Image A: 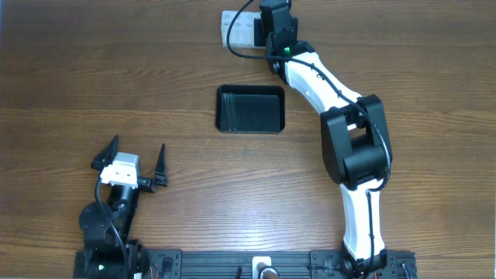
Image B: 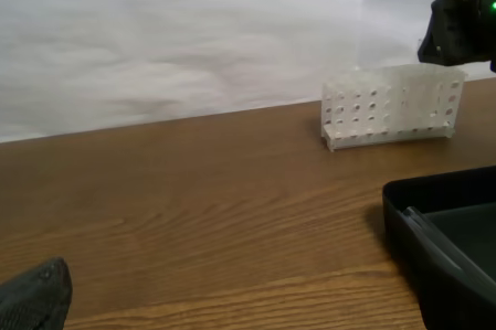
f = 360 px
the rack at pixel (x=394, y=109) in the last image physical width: 103 millimeters
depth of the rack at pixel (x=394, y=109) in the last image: 475 millimeters
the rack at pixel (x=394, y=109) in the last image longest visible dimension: 187 millimeters
